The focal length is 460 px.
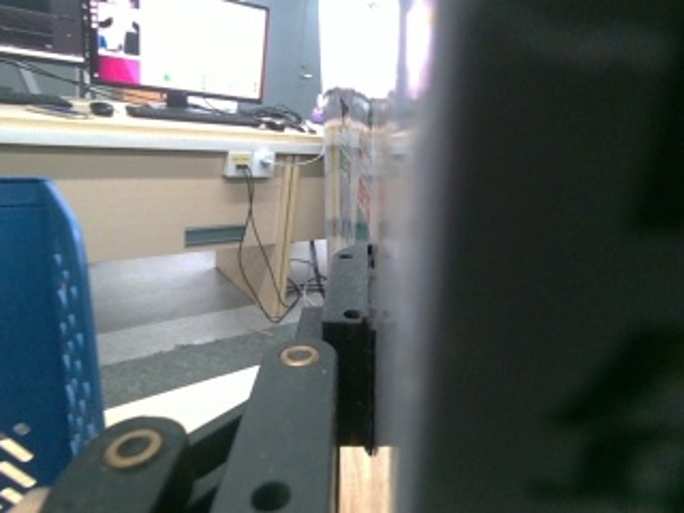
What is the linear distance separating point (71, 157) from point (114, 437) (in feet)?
4.695

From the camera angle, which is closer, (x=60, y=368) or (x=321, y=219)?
(x=60, y=368)

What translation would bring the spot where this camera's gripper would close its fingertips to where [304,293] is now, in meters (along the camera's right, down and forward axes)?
(-0.181, 0.161, 1.982)

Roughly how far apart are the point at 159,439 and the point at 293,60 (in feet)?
15.571

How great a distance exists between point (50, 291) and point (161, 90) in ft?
5.330

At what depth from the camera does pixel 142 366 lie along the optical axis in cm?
147.0

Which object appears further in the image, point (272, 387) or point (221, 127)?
point (221, 127)

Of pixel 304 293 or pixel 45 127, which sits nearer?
pixel 45 127

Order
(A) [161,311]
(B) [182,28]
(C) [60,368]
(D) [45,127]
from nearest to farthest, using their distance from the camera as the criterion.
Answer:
(C) [60,368] → (D) [45,127] → (B) [182,28] → (A) [161,311]

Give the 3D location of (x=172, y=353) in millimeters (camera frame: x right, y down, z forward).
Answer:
(-560, 321, 1555)

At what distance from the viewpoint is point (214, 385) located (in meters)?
0.523

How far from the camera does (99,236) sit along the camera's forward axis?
1393mm

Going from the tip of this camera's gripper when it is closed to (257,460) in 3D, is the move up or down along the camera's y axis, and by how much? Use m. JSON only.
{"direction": "down", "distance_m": 0.019}

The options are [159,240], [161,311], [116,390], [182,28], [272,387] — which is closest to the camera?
[272,387]

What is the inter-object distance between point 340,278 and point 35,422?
24.2cm

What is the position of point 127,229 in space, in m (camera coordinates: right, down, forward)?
(-0.650, -0.082, 1.429)

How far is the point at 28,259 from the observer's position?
0.229 meters

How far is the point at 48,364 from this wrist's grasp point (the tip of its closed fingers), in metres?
0.224

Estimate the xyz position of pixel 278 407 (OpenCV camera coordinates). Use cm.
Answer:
(-0.9, 2.2, 6.7)

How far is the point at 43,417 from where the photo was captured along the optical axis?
25.8 cm

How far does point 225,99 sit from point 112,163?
23.23 inches

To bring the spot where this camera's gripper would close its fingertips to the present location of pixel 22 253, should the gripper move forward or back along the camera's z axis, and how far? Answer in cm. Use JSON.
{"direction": "forward", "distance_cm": 11.5}

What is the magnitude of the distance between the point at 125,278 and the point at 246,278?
54.8 centimetres

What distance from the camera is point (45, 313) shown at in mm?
241

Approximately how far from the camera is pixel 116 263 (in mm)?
2117

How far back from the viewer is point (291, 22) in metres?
4.242

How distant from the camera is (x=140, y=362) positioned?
1.492m
